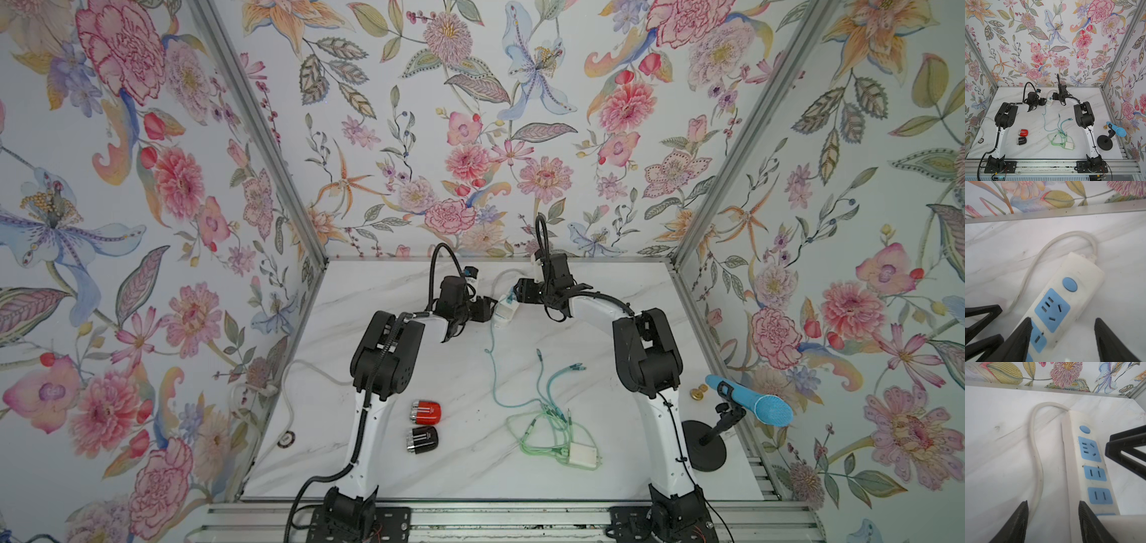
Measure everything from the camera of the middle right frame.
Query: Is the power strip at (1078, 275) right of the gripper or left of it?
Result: Right, I think.
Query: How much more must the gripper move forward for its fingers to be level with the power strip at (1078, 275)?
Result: 3.7 centimeters ahead.
